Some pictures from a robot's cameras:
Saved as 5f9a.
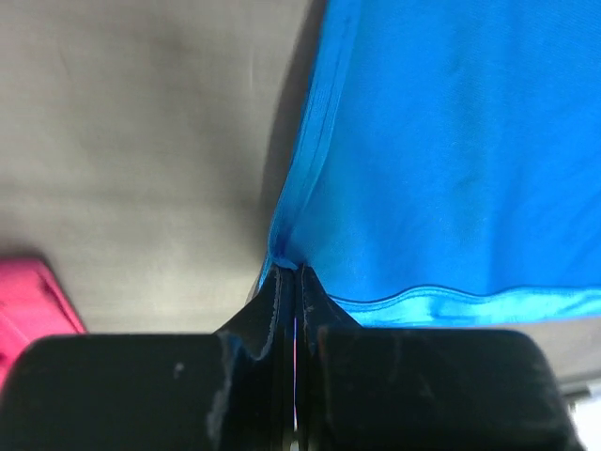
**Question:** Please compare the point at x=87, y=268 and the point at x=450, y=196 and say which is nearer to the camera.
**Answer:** The point at x=87, y=268, by the look of it.

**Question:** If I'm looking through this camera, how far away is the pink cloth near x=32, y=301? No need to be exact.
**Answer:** Depth: 12 cm.

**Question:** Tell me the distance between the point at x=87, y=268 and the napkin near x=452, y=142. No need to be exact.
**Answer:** Around 13 cm, point to point.

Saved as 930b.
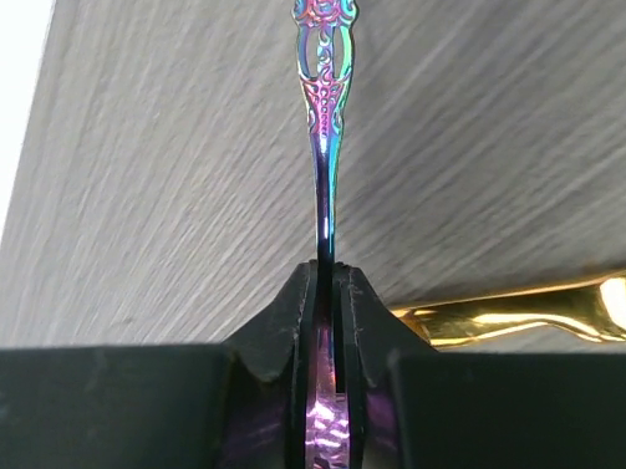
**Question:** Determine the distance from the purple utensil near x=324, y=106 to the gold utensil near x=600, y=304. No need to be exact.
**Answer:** About 9 cm.

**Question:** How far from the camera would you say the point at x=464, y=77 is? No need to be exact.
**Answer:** Roughly 12 cm.

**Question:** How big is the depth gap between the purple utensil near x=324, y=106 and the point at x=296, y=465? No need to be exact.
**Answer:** Approximately 4 cm.

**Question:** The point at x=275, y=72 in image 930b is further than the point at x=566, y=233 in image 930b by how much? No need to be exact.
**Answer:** About 4 cm.

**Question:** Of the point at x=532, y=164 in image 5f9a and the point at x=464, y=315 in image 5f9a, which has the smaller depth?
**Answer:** Looks like the point at x=532, y=164 in image 5f9a.

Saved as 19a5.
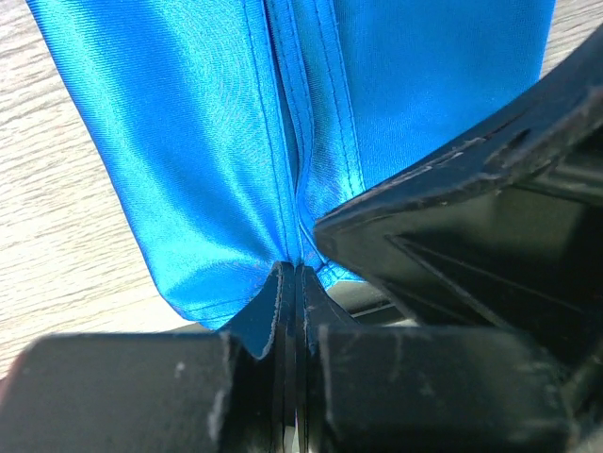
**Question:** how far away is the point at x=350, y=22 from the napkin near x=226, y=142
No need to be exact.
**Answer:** approx 6 cm

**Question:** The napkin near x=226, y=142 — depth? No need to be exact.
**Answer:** That's 13 cm.

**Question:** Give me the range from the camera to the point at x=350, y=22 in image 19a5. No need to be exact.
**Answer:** About 13 cm.

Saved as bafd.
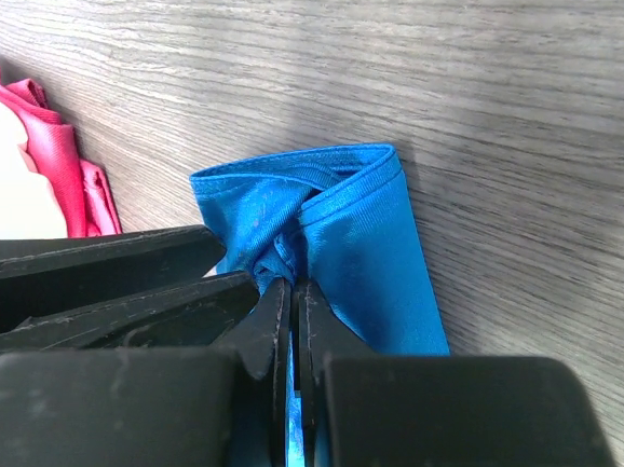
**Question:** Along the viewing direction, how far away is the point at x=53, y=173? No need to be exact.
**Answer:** About 27 cm from the camera.

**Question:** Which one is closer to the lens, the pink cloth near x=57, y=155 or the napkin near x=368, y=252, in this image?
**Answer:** the napkin

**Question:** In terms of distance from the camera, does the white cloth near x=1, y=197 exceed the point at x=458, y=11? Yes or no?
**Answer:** Yes

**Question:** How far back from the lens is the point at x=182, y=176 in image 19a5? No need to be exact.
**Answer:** The camera is 14 cm from the point at x=182, y=176 in image 19a5.

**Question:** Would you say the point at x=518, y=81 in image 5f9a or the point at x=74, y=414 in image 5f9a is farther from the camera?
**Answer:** The point at x=518, y=81 in image 5f9a is the farther one.

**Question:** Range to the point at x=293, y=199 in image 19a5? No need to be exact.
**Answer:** It's roughly 14 cm from the lens.

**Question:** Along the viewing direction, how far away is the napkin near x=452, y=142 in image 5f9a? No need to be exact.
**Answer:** I'd say 13 cm.

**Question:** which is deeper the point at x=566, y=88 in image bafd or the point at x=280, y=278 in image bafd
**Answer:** The point at x=280, y=278 in image bafd is deeper.

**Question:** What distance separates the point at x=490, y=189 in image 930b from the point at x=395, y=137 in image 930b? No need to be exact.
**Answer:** Roughly 3 cm.

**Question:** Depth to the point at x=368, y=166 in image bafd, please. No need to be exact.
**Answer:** 11 cm, roughly.

